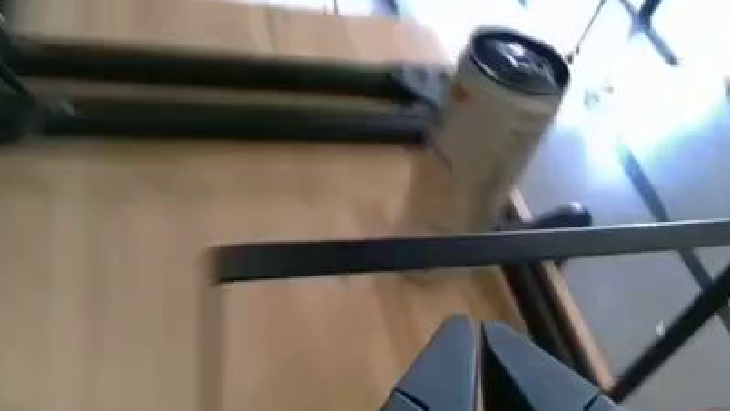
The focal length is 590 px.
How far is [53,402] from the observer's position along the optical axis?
281 mm

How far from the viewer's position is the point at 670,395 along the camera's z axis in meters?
1.407

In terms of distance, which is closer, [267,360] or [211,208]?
[267,360]

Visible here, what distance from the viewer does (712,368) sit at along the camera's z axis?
149.4cm

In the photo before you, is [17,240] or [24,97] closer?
[17,240]

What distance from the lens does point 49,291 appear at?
0.318 meters

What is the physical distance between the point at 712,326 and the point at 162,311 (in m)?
1.727

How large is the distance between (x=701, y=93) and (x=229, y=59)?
2675mm

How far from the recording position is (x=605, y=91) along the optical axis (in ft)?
7.637

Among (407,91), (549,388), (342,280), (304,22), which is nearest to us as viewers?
(549,388)

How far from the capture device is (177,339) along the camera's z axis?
31.5 cm

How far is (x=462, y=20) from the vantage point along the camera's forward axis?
7.893ft

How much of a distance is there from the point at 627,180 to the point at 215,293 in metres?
1.905

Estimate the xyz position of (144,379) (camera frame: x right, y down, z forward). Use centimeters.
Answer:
(-10.8, 8.6, 29.8)

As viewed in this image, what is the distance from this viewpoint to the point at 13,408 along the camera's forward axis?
10.90 inches

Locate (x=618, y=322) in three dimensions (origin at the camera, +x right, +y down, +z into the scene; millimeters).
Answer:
(697, 322, 1531)

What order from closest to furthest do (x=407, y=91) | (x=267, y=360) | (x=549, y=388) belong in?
(x=549, y=388) < (x=267, y=360) < (x=407, y=91)

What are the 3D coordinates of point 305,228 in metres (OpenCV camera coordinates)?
(-0.037, 0.015, 0.386)

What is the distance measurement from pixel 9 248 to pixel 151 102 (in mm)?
129

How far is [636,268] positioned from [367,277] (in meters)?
1.559

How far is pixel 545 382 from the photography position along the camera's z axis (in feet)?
0.240

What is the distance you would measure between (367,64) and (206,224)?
0.200 meters

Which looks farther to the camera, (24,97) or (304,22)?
(304,22)
